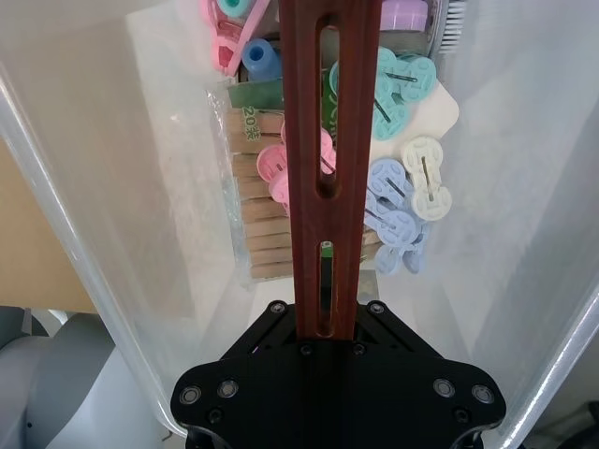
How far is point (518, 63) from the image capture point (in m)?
0.217

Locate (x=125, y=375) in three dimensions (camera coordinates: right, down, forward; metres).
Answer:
(-0.244, 0.214, 0.517)

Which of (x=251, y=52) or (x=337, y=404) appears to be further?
(x=251, y=52)

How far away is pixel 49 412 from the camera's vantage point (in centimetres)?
45.2

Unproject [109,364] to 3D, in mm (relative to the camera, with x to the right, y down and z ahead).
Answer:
(-252, 187, 489)

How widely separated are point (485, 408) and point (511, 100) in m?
0.203

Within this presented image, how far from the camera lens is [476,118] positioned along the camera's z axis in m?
0.242

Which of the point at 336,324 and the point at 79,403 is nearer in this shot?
the point at 336,324

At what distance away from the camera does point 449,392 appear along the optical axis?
0.108m

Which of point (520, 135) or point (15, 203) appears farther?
point (15, 203)

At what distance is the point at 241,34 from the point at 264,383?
18.2 cm

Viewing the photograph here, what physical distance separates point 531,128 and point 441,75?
76 mm

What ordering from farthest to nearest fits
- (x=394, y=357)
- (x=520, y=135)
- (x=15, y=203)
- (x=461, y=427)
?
(x=15, y=203)
(x=520, y=135)
(x=394, y=357)
(x=461, y=427)

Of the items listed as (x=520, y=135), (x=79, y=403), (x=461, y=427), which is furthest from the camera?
(x=79, y=403)

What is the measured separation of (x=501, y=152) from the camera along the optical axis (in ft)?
0.844

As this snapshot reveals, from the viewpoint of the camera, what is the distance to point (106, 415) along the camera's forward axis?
19.50 inches

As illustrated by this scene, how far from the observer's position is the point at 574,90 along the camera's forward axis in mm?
226

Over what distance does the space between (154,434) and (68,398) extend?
0.234 meters

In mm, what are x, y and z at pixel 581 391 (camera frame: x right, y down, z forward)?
(979, 574, 1256)

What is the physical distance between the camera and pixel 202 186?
0.945 ft

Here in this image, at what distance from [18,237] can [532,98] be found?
49.1 cm

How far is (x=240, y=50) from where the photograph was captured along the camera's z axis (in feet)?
0.689

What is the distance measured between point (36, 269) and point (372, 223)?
0.401 metres
